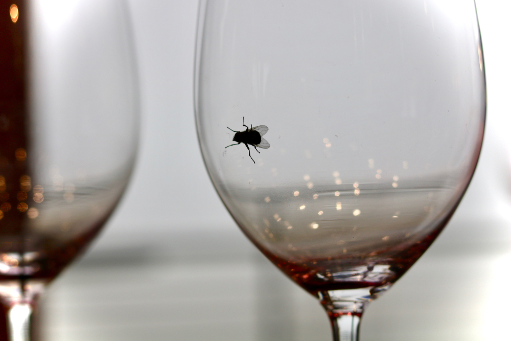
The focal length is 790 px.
lens-to-fly distance = 20 cm.
breadth of the fly = 1 cm.
